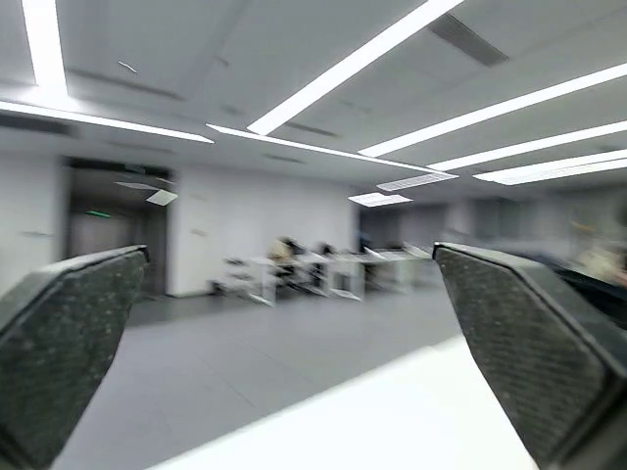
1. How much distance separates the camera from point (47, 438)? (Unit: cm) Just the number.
7.5
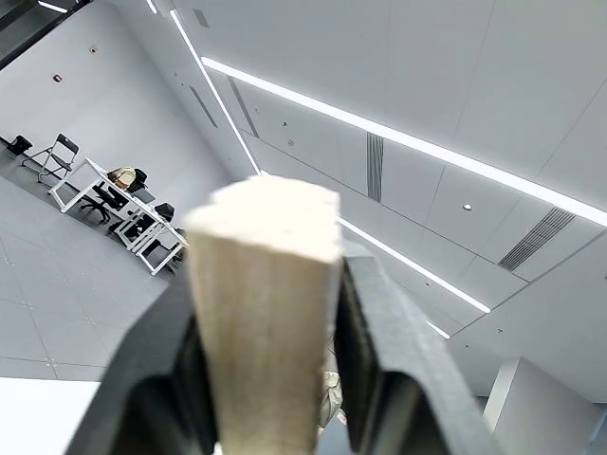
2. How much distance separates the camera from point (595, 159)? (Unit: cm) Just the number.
145.0
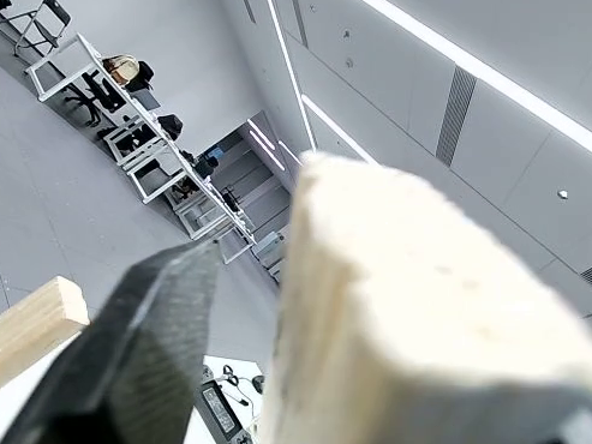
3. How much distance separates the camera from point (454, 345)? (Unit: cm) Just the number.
4.5
